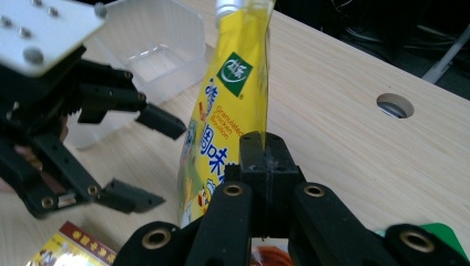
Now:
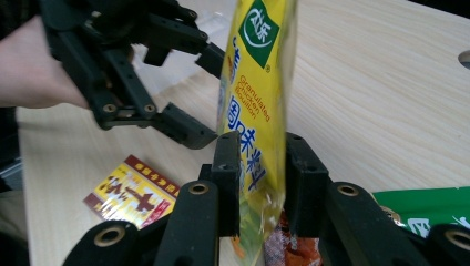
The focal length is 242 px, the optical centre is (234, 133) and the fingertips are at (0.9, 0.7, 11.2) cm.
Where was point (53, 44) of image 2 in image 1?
out of view
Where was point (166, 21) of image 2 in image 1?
[100, 88]
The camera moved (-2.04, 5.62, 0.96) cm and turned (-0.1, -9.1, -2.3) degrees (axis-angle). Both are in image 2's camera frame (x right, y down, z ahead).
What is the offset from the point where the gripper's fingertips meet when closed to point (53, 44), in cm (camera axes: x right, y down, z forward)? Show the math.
Match in image 1: out of view, so can't triangulate
Depth by eye ≈ 14.0 cm
Right of the camera = (x − centre x) × depth / focal length = (53 − 234) × 14.0 / 242 = -10.5 cm
Down from the camera = (y − centre y) × depth / focal length = (44 − 133) × 14.0 / 242 = -5.1 cm
Offset = (right, down, depth) − fingertips = (-10.5, -5.1, 14.0) − (0.9, 0.7, 11.2) = (-11.4, -5.8, 2.8) cm
Between the fingers? no
